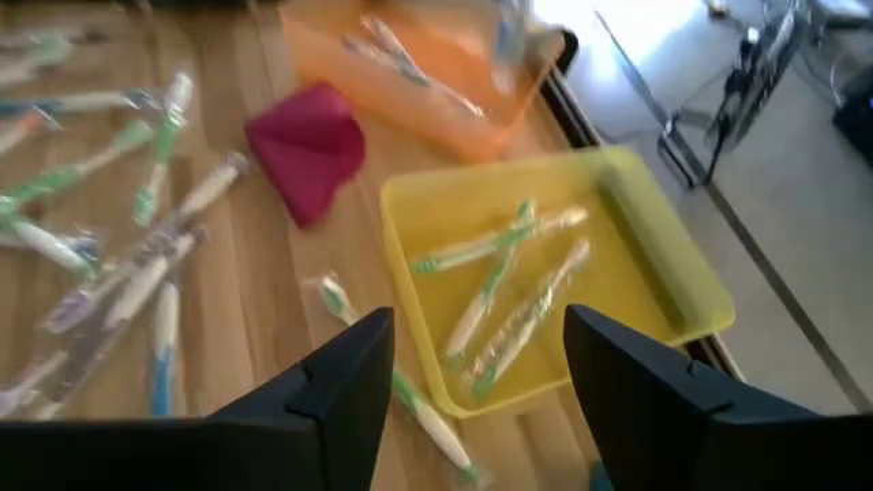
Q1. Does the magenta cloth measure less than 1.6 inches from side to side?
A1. No.

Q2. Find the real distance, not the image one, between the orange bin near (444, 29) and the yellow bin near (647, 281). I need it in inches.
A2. ~15.0 inches.

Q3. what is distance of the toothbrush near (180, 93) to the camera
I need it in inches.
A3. ~16.5 inches.

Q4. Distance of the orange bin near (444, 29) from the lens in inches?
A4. ~21.4 inches.

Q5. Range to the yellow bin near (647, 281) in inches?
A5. ~16.7 inches.

